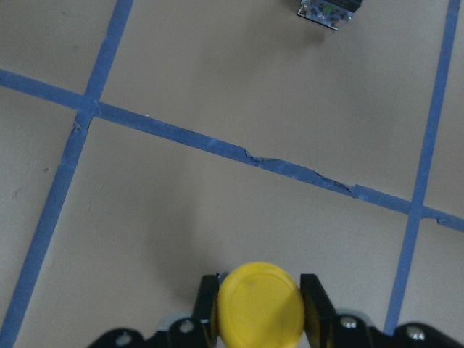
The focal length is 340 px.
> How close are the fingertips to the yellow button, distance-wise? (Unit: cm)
1.0 cm
